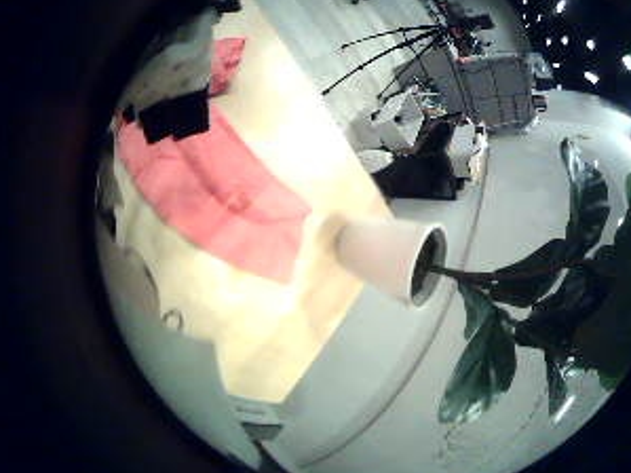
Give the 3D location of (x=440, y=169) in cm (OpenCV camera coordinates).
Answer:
(78.0, -43.1, 74.3)

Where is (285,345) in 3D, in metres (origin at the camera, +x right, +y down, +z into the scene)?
(-0.098, 0.280, 0.393)

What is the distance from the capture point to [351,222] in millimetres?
391

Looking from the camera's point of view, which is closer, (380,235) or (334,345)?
(380,235)

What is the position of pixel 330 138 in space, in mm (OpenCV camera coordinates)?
(20, -225, 332)

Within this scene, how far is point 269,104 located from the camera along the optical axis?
0.862 feet

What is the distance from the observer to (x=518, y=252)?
1.115 ft

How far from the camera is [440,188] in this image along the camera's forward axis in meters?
0.860

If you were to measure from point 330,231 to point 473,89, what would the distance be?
1.918 m

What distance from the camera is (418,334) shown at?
0.580 metres

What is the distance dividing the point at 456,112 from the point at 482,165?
58.8 centimetres

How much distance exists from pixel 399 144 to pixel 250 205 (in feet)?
3.805

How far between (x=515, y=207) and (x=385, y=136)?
3.474 ft

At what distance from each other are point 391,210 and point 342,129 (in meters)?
0.822

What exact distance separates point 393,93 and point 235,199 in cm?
174.5

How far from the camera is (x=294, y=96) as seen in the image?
0.897 ft

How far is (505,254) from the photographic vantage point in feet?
1.307

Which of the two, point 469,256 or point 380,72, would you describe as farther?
point 380,72

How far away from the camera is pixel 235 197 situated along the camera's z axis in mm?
247

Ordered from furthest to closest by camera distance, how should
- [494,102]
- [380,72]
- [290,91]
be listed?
[380,72] > [494,102] > [290,91]

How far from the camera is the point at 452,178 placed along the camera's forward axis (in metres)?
0.701

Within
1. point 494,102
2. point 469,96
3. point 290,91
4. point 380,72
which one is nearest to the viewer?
point 290,91
